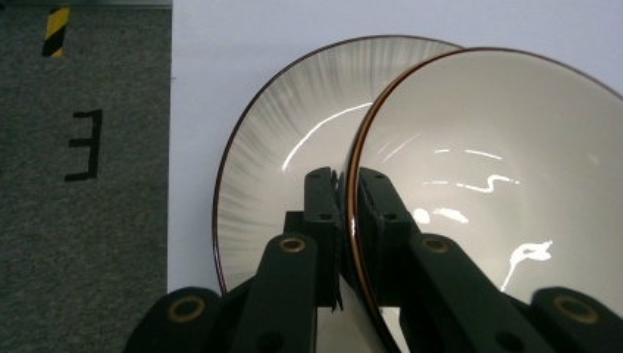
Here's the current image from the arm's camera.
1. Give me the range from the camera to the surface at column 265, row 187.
About 14 centimetres.
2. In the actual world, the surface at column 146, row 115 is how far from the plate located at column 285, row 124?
About 88 centimetres.
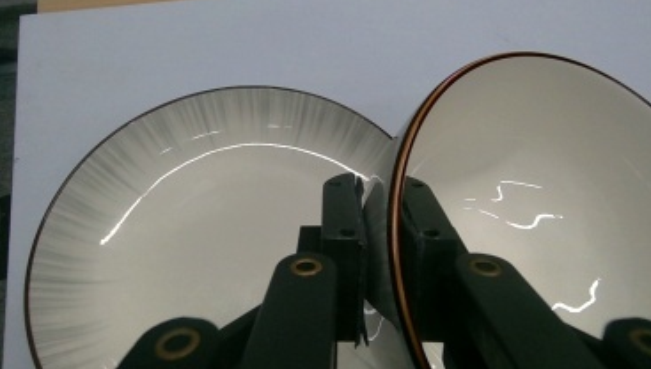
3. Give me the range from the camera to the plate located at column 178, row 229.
About 20 centimetres.
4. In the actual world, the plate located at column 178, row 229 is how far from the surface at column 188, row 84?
About 11 centimetres.
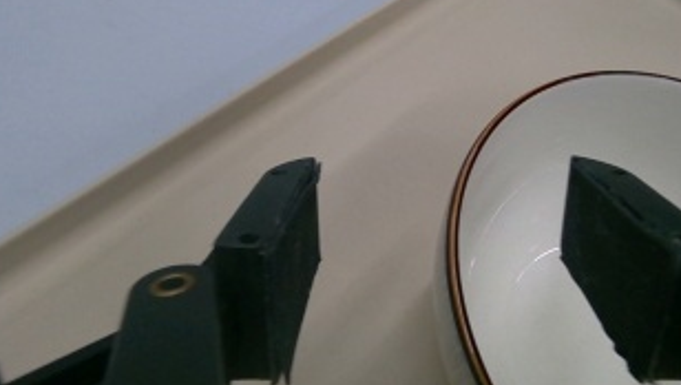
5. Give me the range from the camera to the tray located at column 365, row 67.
About 20 centimetres.
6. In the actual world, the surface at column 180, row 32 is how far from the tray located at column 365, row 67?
About 8 centimetres.
